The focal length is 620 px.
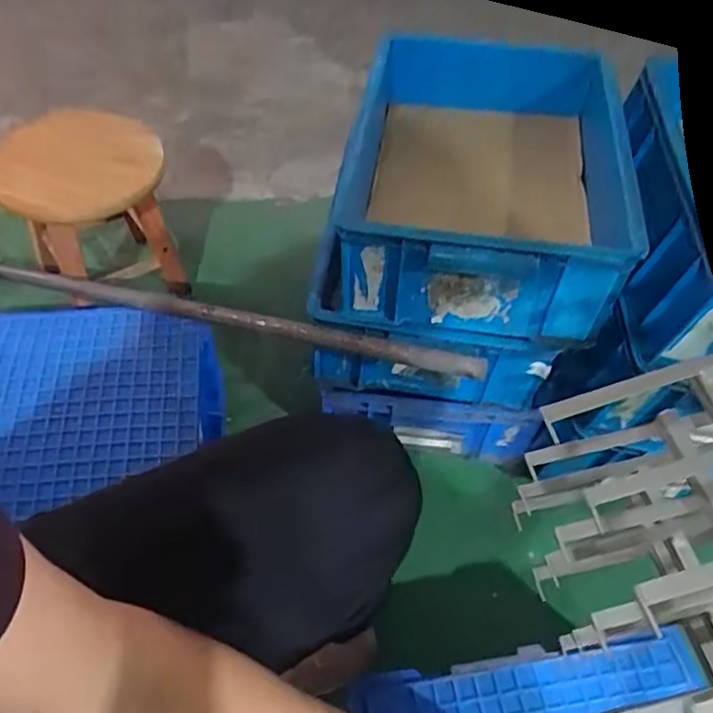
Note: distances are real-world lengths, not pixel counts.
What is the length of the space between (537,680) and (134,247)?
113.0 cm

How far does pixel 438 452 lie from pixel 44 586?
2.419 feet

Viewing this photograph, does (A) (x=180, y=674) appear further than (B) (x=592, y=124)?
No

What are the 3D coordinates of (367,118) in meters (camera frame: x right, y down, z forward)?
(0.012, -0.268, 0.706)

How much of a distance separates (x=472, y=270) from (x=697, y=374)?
1.178 feet

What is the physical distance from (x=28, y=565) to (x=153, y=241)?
997mm

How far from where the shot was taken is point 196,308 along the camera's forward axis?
0.84 meters

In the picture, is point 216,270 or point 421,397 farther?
point 216,270

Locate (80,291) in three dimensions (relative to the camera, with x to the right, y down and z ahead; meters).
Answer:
(-0.446, -0.105, 1.010)

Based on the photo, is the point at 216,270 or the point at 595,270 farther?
the point at 216,270

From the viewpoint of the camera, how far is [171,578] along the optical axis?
0.35 meters

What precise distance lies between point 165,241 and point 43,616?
0.98m

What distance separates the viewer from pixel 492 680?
2.019ft

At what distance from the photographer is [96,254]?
4.605 ft

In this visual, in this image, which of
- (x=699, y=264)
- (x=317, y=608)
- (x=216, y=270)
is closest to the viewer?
(x=317, y=608)

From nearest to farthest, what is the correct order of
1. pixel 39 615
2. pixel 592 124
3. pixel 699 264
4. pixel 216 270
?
pixel 39 615, pixel 699 264, pixel 592 124, pixel 216 270

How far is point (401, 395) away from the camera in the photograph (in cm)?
84.9

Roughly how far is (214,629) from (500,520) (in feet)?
1.88

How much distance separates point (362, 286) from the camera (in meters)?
0.69

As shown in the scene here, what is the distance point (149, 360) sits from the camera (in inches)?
33.76

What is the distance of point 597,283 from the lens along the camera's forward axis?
61.5 cm

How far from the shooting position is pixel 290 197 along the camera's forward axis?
1341mm

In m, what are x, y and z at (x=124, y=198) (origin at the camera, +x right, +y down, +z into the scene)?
(-0.357, -0.242, 0.961)
